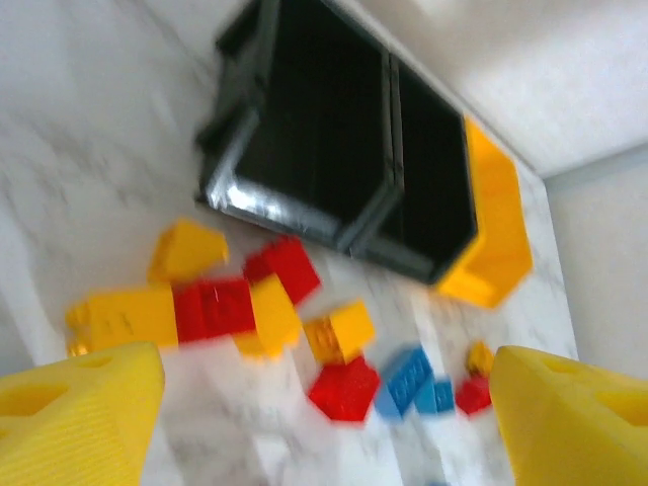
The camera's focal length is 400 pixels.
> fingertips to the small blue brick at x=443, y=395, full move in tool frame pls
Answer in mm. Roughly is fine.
right: 105 millimeters, down: 222 millimeters, forward: 173 millimeters
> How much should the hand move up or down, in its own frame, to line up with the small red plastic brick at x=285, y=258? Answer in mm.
down: 66 millimeters
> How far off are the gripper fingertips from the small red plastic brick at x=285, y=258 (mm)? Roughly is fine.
168 millimeters
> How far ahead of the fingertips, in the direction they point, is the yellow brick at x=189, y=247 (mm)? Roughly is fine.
117 millimeters
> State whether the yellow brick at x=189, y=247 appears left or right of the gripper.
left
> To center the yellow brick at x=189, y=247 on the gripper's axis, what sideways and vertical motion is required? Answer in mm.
left: 76 millimeters, down: 37 millimeters
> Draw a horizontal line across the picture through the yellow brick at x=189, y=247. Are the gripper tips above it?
no
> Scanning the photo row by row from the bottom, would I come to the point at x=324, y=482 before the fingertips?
yes
